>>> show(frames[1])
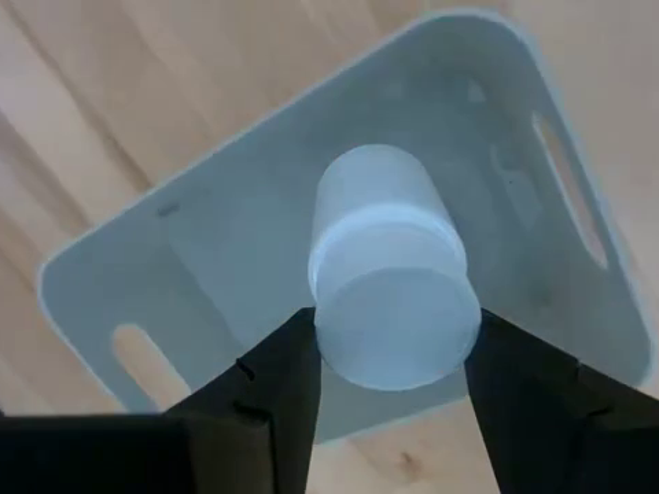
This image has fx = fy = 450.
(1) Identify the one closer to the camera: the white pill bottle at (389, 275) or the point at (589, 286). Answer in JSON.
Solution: {"estimate": "white pill bottle at (389, 275)"}
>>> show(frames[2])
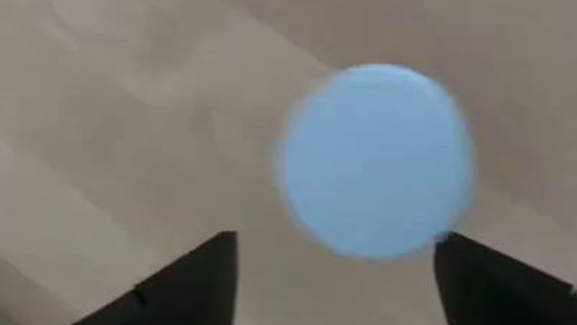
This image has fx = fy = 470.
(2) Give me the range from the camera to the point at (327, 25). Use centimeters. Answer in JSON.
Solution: {"estimate_cm": 15.2}
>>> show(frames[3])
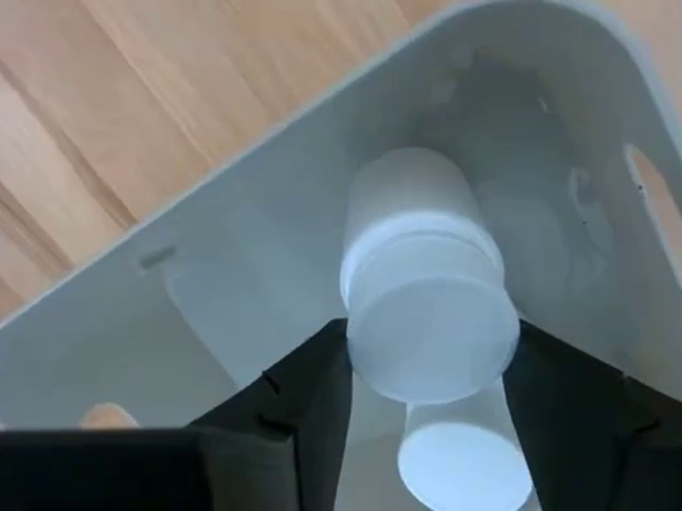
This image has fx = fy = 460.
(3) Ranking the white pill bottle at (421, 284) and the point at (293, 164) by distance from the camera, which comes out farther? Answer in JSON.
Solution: {"estimate": "point at (293, 164)"}
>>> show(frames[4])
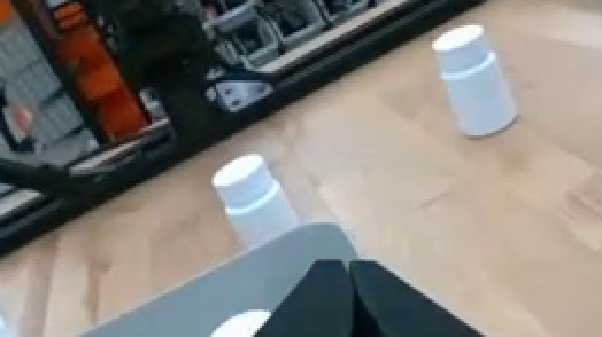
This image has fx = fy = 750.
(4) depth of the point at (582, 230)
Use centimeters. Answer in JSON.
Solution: {"estimate_cm": 39.1}
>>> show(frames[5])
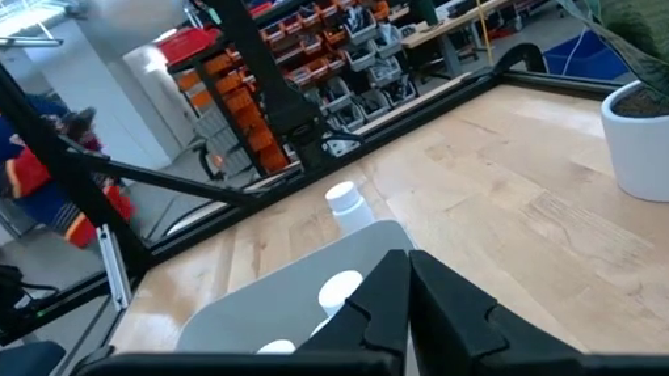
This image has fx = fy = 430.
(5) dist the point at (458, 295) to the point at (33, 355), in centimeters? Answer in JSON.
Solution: {"estimate_cm": 207.0}
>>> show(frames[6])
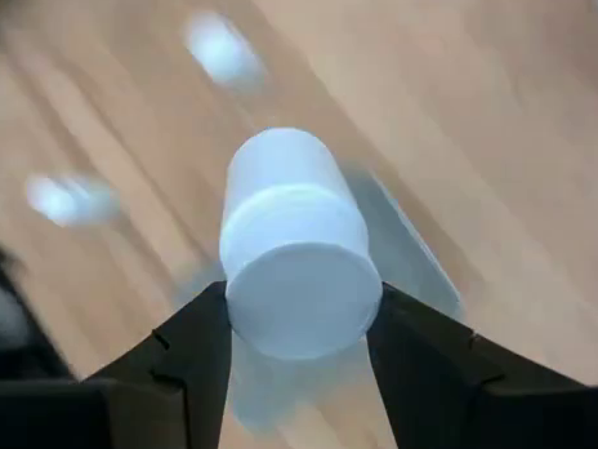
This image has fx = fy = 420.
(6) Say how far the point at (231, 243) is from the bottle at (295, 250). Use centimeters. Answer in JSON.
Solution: {"estimate_cm": 2.1}
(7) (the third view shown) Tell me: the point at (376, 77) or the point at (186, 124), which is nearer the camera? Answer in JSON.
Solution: {"estimate": "point at (376, 77)"}
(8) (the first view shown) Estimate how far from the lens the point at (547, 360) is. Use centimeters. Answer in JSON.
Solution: {"estimate_cm": 7.3}
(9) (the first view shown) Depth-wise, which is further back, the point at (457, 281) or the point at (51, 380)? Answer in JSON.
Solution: {"estimate": "point at (51, 380)"}
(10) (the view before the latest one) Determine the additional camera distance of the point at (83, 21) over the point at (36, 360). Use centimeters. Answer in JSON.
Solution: {"estimate_cm": 337.0}
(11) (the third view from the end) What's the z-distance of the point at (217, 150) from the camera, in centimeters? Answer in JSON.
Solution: {"estimate_cm": 75.4}
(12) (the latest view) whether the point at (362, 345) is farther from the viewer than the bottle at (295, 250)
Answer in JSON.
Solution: {"estimate": true}
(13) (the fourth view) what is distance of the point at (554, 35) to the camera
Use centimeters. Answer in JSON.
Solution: {"estimate_cm": 62.6}
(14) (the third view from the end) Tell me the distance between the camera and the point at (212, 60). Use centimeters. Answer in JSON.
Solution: {"estimate_cm": 74.5}
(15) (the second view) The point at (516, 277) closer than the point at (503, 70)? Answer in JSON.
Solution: {"estimate": true}
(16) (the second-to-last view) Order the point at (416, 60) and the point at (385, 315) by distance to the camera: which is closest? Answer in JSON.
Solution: {"estimate": "point at (385, 315)"}
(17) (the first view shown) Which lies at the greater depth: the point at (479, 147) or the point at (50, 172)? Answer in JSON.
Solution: {"estimate": "point at (50, 172)"}
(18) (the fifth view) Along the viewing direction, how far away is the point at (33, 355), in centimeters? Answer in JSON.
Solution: {"estimate_cm": 167.0}
